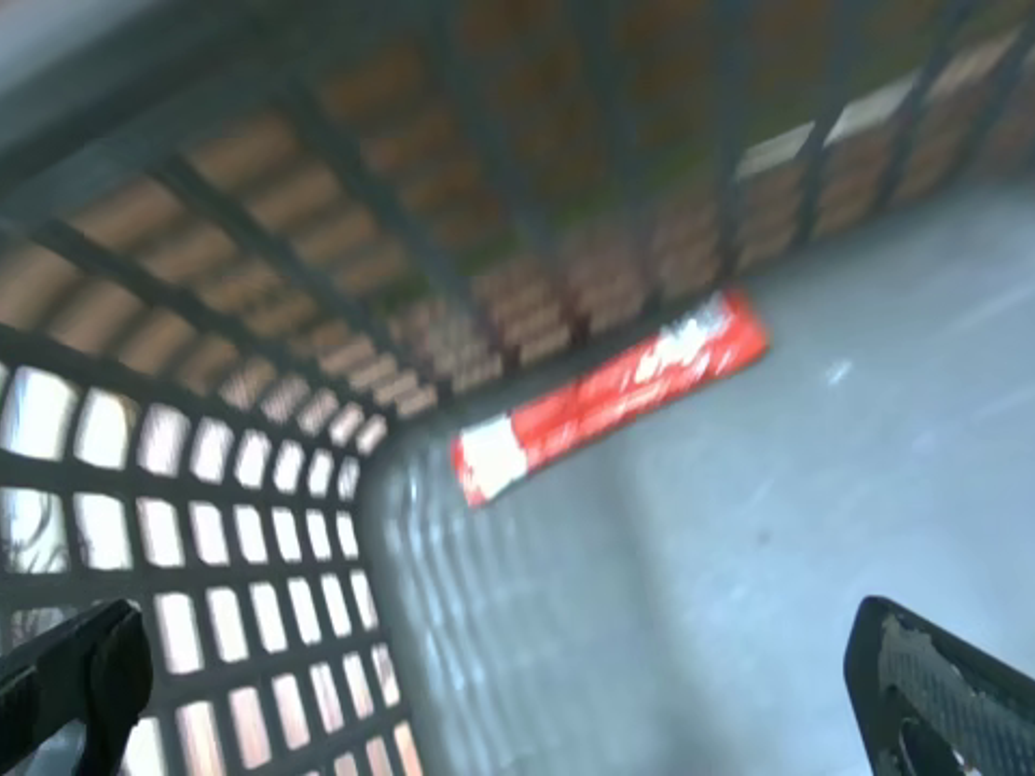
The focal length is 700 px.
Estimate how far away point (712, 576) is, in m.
0.307
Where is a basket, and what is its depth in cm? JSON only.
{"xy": [242, 283], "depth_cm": 20.2}
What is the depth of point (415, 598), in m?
0.341
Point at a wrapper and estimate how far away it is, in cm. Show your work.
Location: (606, 399)
Edges: (458, 476), (755, 318)
Apparent size = sqrt((755 - 458)**2 + (476 - 318)**2) = 336 px
Actual size ~ 15.9 cm
Depth = focal length * actual size / apparent size = 700 * 15.9 / 336 = 33.1 cm
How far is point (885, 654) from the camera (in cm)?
8.6
